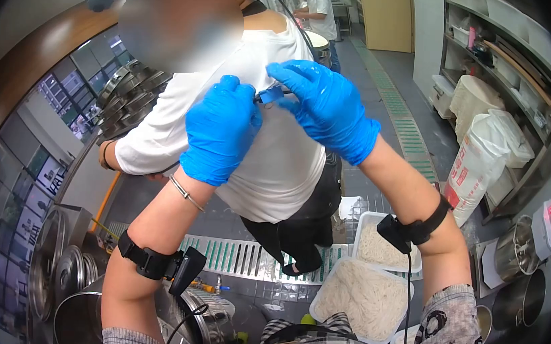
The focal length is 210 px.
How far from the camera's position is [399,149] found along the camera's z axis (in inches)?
69.58

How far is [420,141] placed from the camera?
165.8 cm

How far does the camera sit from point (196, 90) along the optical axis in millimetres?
230

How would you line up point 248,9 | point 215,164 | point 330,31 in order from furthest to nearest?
point 330,31 > point 248,9 > point 215,164

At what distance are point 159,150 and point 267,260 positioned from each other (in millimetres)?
1308

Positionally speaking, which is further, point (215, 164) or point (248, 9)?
point (248, 9)

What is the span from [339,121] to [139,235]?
251 mm

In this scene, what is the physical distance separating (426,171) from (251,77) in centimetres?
185.6

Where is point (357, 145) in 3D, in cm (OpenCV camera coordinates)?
(9.4, -3.0, 22.3)

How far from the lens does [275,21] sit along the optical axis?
0.289 meters

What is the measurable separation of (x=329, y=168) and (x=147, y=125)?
1.426 ft

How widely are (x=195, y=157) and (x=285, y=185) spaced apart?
265 mm

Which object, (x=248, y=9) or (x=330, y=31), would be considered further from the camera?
(x=330, y=31)

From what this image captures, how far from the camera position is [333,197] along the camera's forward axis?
1.872 ft

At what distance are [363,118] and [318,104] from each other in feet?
0.216

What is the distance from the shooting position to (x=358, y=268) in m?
1.044

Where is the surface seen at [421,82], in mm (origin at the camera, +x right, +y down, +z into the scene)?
(1738, -1081, 1844)

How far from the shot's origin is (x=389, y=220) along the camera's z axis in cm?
27.3

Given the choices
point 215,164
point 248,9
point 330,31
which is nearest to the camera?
point 215,164

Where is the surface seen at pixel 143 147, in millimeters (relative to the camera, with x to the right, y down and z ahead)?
(-214, -42, 286)

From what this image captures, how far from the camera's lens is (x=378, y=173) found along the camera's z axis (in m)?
0.224

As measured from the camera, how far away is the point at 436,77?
56.92 inches
